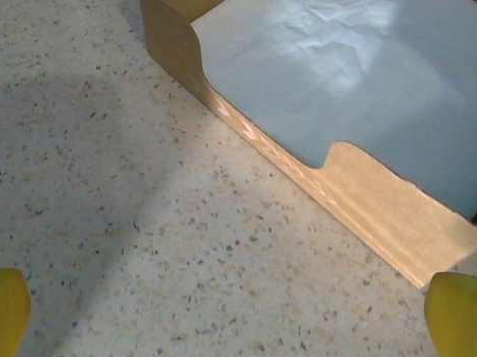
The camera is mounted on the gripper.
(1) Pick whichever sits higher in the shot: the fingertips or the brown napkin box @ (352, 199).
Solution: the brown napkin box @ (352, 199)
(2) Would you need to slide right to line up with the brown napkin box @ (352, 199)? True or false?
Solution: true
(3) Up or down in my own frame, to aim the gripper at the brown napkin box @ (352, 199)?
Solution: down
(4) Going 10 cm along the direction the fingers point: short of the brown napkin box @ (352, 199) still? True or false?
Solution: false
